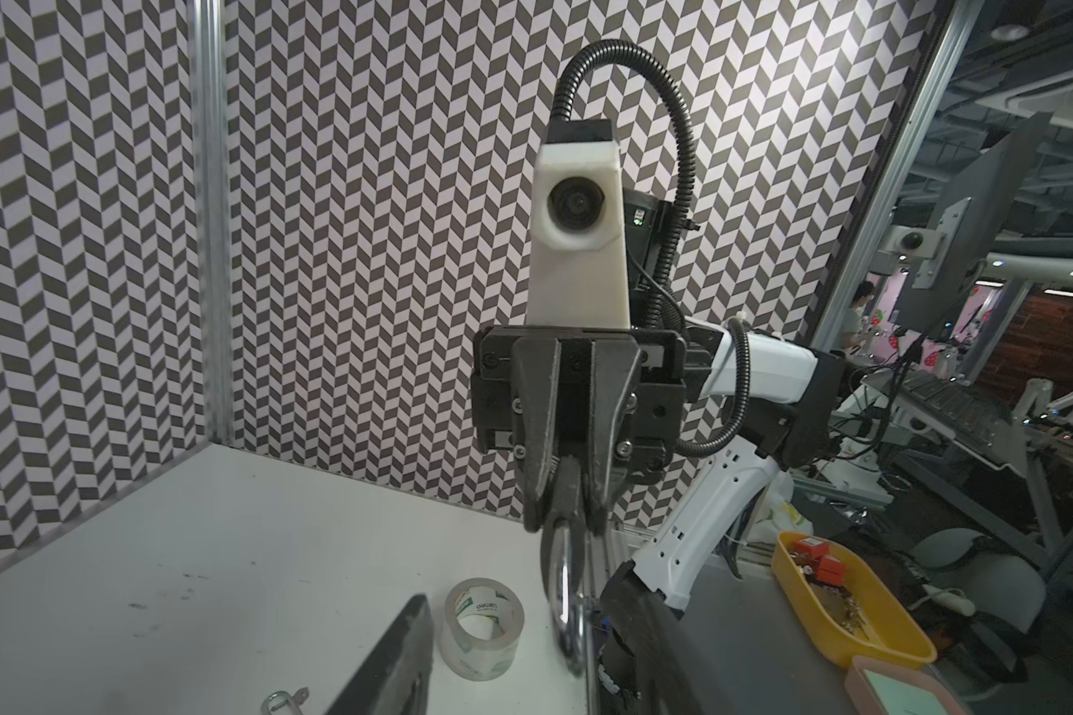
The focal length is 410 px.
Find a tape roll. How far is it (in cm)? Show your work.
Location: (478, 659)
Endpoints: (443, 624), (520, 634)
Apparent size = √((520 − 443)² + (634 − 624)²) = 78 px
Actual size ≈ 9.2 cm
Distance from the camera = focal length × actual size ÷ apparent size = 410 × 9.2 ÷ 78 = 48.4 cm
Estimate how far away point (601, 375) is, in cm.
16.5
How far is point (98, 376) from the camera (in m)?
0.57
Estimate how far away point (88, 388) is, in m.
0.56
